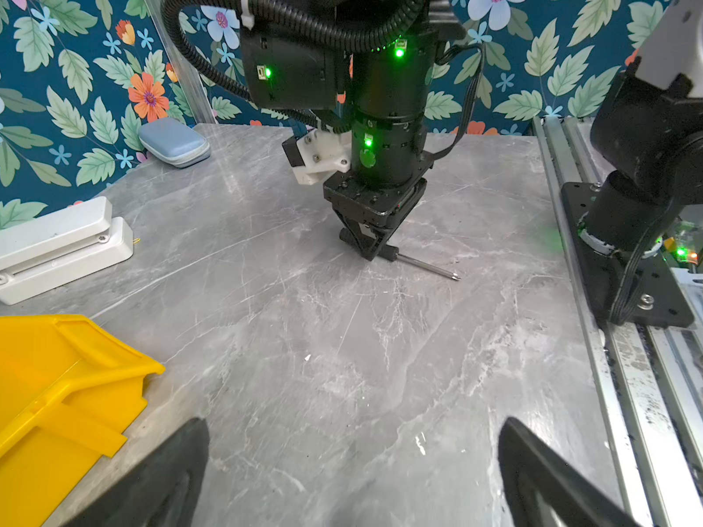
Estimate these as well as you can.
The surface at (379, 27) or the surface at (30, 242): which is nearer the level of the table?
The surface at (30, 242).
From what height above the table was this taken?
24.4 centimeters.
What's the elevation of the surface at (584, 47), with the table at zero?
10.7 centimeters.
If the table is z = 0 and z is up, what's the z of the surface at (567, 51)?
10.3 centimeters.
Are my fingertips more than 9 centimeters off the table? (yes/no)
Yes.
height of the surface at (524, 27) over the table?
13.6 centimeters.
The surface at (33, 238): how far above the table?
5.9 centimeters.
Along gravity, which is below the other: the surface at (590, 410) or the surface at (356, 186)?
The surface at (590, 410).
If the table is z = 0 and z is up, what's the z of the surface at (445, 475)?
0.0 centimeters.
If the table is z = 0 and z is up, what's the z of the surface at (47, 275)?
2.3 centimeters.
